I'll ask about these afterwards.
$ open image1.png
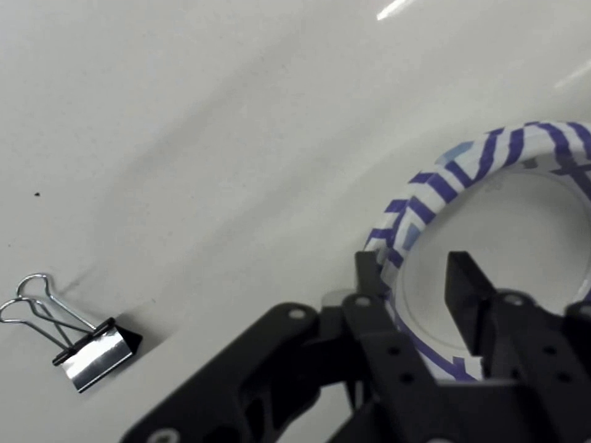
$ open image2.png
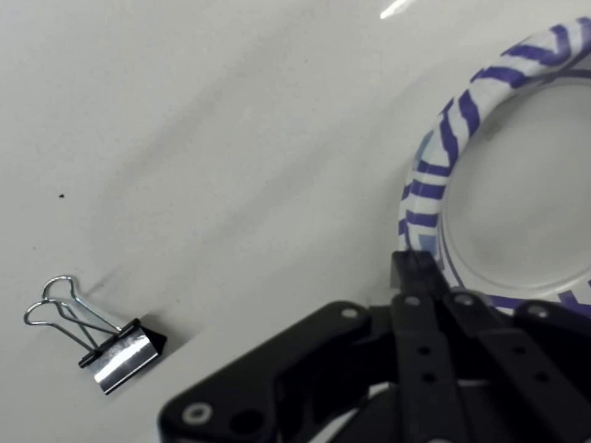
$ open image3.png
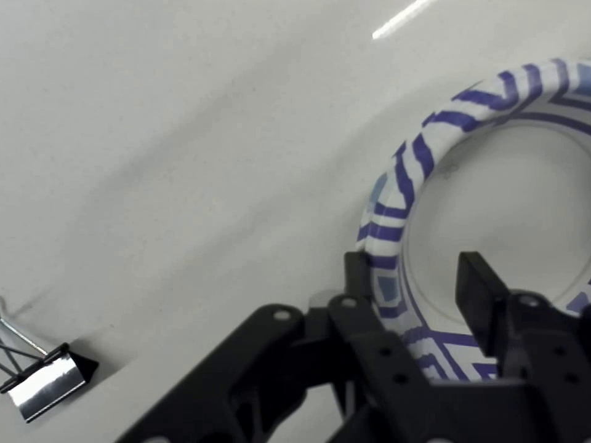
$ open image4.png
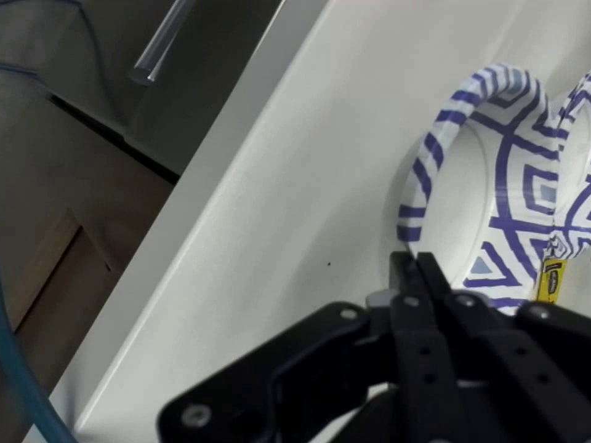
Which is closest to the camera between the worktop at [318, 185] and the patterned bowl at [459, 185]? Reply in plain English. Going with the worktop.
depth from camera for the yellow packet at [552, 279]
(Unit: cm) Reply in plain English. The camera is 41.7 cm from the yellow packet at [552, 279].
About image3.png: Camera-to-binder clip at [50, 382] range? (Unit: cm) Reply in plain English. The camera is 20.3 cm from the binder clip at [50, 382].
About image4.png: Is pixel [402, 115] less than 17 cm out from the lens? no
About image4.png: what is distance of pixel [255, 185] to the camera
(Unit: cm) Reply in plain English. The camera is 21.3 cm from pixel [255, 185].
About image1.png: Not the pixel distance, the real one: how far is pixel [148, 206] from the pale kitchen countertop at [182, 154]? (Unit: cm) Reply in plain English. Around 2.8 cm.
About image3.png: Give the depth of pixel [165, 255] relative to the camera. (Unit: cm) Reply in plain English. Roughly 20.1 cm from the viewpoint.
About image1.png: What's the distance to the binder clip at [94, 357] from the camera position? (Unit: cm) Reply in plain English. Approximately 21.3 cm.
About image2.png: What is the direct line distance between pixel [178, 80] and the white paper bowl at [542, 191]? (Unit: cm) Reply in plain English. Approximately 17.1 cm.
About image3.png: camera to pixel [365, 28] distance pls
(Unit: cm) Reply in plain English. It's about 17.9 cm away.
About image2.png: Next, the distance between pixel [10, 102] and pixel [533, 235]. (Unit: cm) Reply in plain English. Estimated: 23.4 cm.
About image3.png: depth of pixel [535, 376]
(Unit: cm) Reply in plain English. About 8.6 cm from the camera.
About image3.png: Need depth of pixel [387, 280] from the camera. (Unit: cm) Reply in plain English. Roughly 16.6 cm.
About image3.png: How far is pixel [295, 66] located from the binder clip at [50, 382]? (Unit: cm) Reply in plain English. 16.9 cm
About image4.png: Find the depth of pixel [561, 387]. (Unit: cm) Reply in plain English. About 8.2 cm from the camera.
